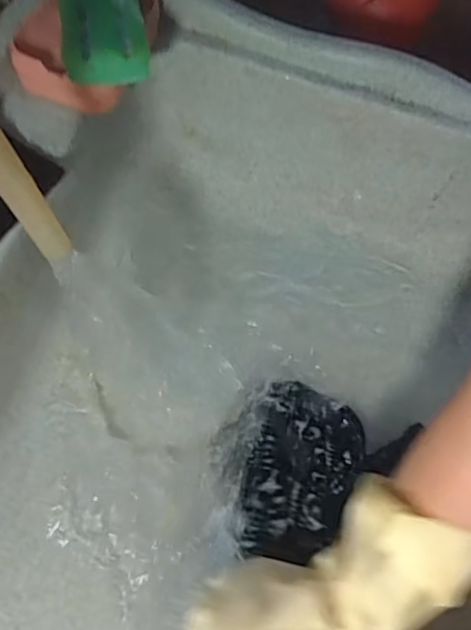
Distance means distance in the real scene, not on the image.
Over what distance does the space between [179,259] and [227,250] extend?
0.182ft

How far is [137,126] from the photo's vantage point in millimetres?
531

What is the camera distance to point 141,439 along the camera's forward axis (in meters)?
0.510

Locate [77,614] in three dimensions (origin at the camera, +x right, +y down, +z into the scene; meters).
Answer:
(-0.126, 0.237, 0.447)

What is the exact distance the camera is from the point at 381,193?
0.556 metres

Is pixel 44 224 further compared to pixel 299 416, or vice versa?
pixel 299 416

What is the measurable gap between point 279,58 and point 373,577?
0.415m

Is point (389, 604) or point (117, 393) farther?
point (117, 393)

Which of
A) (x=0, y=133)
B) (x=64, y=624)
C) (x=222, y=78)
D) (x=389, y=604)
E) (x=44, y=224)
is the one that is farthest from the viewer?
(x=222, y=78)

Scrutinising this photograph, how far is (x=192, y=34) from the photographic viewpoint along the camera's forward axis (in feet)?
1.549

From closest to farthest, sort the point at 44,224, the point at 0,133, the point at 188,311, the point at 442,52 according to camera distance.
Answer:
1. the point at 0,133
2. the point at 44,224
3. the point at 188,311
4. the point at 442,52

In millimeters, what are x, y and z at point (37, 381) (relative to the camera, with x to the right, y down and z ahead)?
(-175, 58, 482)

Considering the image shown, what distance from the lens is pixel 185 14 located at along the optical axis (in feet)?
1.520

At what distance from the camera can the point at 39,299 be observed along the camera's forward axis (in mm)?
440

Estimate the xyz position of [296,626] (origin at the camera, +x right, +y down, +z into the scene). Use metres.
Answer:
(0.040, 0.207, 0.383)

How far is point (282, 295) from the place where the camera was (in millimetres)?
588

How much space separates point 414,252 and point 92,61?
38.6 cm

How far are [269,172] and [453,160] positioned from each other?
177 millimetres

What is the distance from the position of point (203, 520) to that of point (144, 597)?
0.254 ft

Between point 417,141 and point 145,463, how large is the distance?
1.253ft

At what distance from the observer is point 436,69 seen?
458mm

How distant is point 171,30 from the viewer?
470mm

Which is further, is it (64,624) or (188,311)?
(188,311)
